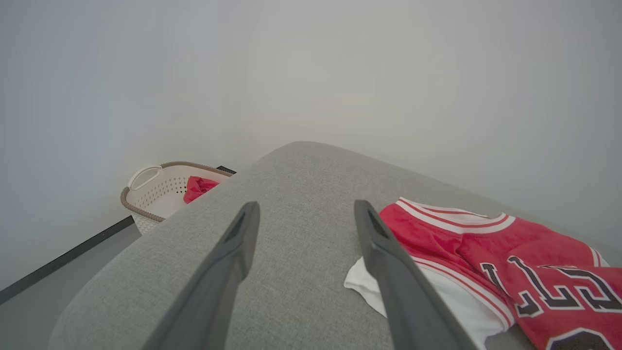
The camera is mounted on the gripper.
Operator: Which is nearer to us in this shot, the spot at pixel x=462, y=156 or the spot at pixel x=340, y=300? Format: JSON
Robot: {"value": "spot at pixel x=340, y=300"}
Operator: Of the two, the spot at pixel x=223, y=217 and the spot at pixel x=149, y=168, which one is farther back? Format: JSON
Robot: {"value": "spot at pixel x=149, y=168"}
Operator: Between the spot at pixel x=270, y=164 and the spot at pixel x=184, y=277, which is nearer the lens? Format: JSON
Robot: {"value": "spot at pixel x=184, y=277"}
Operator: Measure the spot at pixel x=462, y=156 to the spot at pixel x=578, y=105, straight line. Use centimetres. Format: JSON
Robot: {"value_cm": 23.5}
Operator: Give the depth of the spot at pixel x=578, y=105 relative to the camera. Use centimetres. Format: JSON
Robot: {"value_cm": 45.8}
